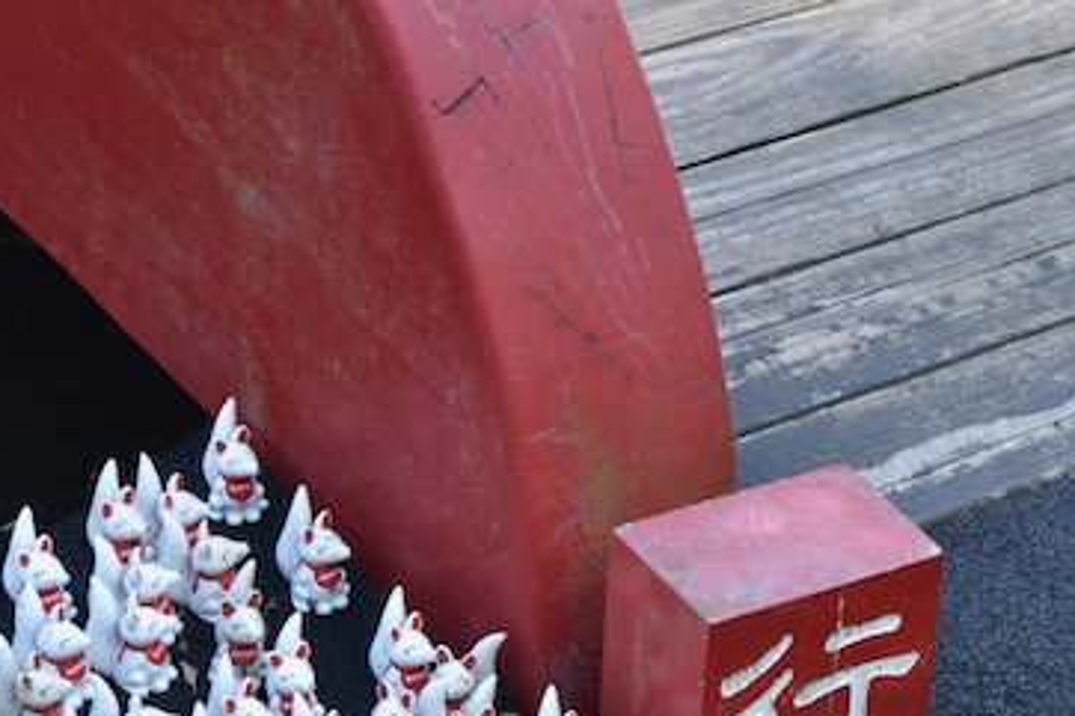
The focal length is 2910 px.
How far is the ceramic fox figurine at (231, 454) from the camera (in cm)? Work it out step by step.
Edges: (226, 399), (251, 524)
Actual size ≈ 20.4 cm
Size in the image = √((251 - 226)² + (524 - 399)²) = 127 px
Distance = focal length × actual size / size in the image = 2910 × 20.4 / 127 = 467.4 cm
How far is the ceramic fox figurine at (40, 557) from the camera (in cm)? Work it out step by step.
Edges: (19, 510), (73, 616)
Actual size ≈ 17.6 cm
Size in the image = √((73 - 19)² + (616 - 510)²) = 119 px
Distance = focal length × actual size / size in the image = 2910 × 17.6 / 119 = 430.4 cm
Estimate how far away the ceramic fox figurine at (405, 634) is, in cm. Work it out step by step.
Edges: (399, 585), (399, 693)
Actual size ≈ 15.6 cm
Size in the image = 693 - 585 = 108 px
Distance = focal length × actual size / size in the image = 2910 × 15.6 / 108 = 420.3 cm
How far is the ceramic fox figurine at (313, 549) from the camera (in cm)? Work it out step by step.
Edges: (296, 487), (346, 607)
Actual size ≈ 20.0 cm
Size in the image = √((346 - 296)² + (607 - 487)²) = 130 px
Distance = focal length × actual size / size in the image = 2910 × 20.0 / 130 = 447.7 cm
